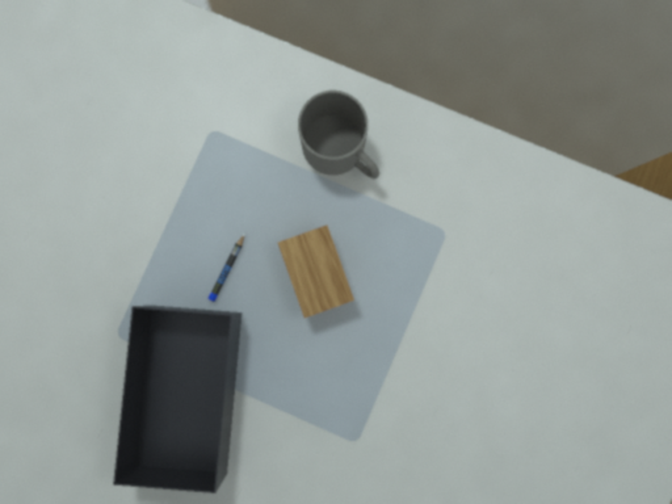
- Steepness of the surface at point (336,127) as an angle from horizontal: 0°
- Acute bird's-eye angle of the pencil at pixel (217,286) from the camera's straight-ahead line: 23°
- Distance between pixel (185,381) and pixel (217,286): 12.9 cm
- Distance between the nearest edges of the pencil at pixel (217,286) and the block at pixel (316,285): 4.9 cm
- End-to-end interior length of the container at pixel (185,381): 20.4 cm
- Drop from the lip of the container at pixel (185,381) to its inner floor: 7.4 cm
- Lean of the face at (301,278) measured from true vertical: 90°
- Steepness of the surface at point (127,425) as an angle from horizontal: 90°
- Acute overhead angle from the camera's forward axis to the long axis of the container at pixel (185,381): 1°
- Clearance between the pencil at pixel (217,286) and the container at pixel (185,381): 1.1 cm
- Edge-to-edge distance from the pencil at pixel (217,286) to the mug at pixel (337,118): 12.5 cm
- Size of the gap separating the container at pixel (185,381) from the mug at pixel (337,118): 21.2 cm
